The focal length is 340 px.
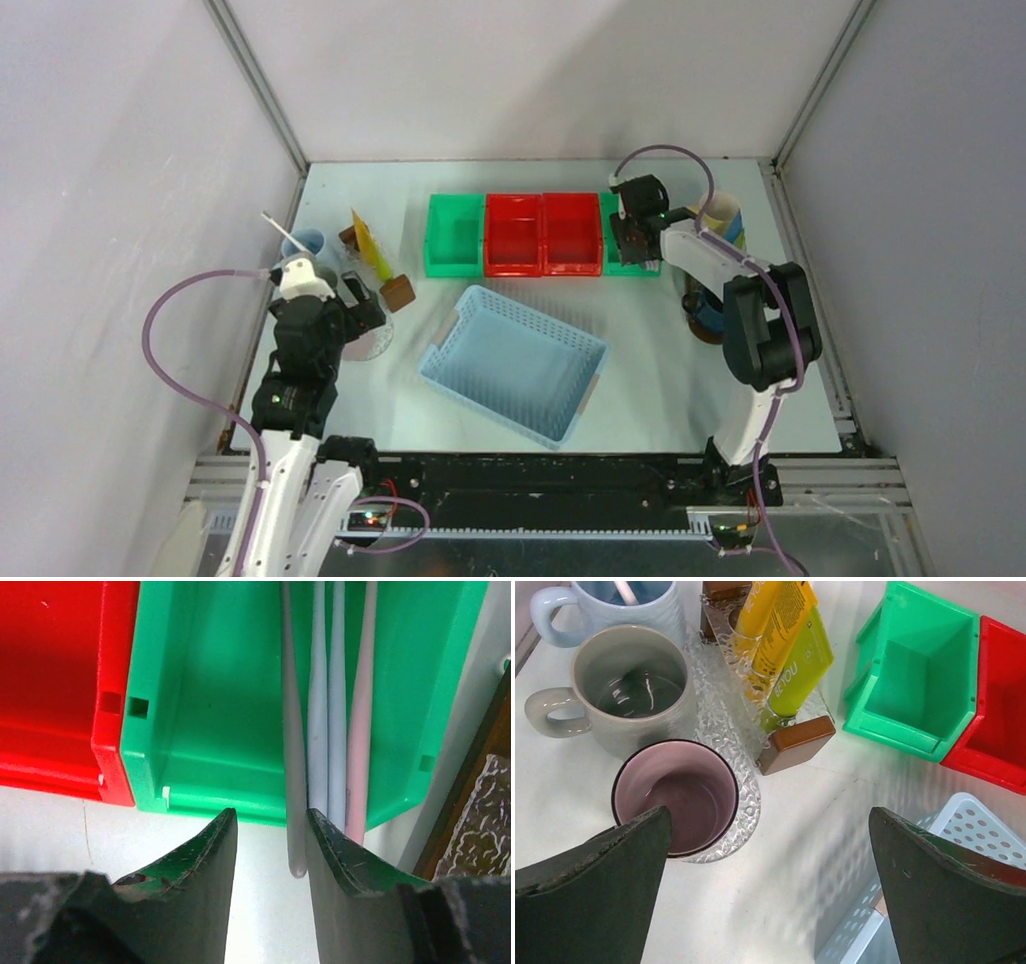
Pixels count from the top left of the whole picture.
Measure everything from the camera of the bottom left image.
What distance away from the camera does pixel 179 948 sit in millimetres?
62

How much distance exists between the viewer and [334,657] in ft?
0.52

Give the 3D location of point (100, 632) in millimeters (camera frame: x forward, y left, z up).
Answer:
(114, 51, 46)

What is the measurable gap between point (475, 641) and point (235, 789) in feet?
0.56

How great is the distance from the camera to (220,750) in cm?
19.8

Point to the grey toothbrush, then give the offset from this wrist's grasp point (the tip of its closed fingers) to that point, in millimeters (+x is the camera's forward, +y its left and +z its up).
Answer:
[292, 781], offset (6, -11, 14)

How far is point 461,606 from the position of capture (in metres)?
0.12

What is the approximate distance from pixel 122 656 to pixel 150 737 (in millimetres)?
28

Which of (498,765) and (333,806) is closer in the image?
(333,806)

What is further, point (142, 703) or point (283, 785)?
point (283, 785)

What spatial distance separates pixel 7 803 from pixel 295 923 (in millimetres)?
199

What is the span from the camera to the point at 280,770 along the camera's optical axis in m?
0.20

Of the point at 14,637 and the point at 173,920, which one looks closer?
the point at 173,920

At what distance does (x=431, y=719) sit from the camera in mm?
131

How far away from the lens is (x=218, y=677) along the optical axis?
191 mm

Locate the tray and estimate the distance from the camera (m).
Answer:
(505, 720), 0.187 m

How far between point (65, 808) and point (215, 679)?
0.12 m

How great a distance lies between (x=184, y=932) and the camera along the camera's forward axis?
61 millimetres

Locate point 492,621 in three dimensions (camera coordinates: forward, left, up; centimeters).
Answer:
(20.1, -14.4, 9.2)
